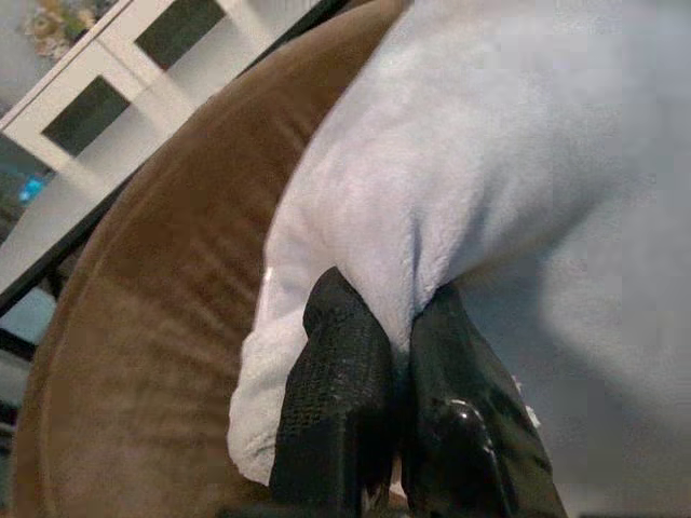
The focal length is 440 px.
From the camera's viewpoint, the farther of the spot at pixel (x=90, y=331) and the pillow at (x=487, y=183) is the spot at pixel (x=90, y=331).
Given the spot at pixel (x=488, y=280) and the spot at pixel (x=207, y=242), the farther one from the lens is the spot at pixel (x=207, y=242).
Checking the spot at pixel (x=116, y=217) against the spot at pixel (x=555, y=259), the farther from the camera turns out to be the spot at pixel (x=116, y=217).
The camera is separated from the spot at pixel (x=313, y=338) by 2.7 inches.
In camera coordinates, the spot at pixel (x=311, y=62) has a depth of 20.0 inches.
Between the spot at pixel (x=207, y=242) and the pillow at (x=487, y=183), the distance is 19.6 inches.
